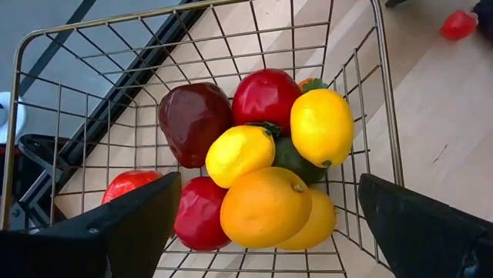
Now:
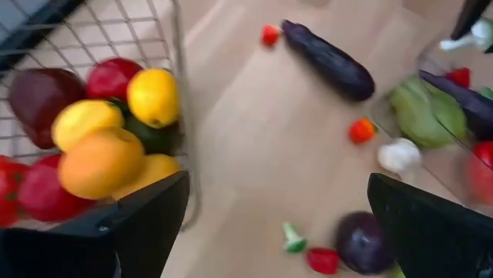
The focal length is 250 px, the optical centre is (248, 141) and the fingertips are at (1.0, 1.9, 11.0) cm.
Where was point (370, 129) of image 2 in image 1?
out of view
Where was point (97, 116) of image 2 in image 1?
[255, 150]
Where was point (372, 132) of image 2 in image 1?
out of view
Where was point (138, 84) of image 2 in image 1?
[305, 112]
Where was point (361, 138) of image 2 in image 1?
out of view
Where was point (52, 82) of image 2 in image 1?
[201, 101]
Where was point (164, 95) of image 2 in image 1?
[341, 130]
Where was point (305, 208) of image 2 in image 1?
out of view
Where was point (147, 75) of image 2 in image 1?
[317, 100]
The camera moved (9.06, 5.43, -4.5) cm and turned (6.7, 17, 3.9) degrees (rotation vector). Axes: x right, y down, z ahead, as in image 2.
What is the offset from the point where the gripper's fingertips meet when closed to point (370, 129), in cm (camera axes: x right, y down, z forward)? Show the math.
Match in image 1: out of view, so can't triangulate
Depth ≈ 31.5 cm
Right of the camera ≈ 15.5 cm
Down from the camera ≈ -1.6 cm
From the fingertips = (right, down, depth) − fingertips = (15.5, -1.6, 31.5) − (1.0, 1.9, 11.0) = (14.5, -3.5, 20.5) cm
Between the fingers? no
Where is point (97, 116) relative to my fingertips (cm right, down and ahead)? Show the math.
Match in image 1: (255, 150)
Lens distortion: small
With the camera's turn undone = (255, 150) rotated by (-6.7, -17, -3.9) degrees = (180, 183)
Shift in x = 180 − 97 = 83 px
Pixels from centre = 180 − 248 = -68 px
Depth = (focal length × move right − pixels from centre × move ahead) / shift = (250 × 9.06 − (-68) × (-4.5)) / 83 = (2265 − 306) / 83 = 1959 / 83 = 23.6 cm
Right of the camera = (x − centre x) × depth / focal length = (97 − 248) × 23.6 / 250 = -14.3 cm
Down from the camera = (y − centre y) × depth / focal length = (116 − 141) × 23.6 / 250 = -2.4 cm
From the fingertips = (right, down, depth) − fingertips = (-14.3, -2.4, 23.6) − (1.0, 1.9, 11.0) = (-15.3, -4.3, 12.6) cm
Between the fingers? no
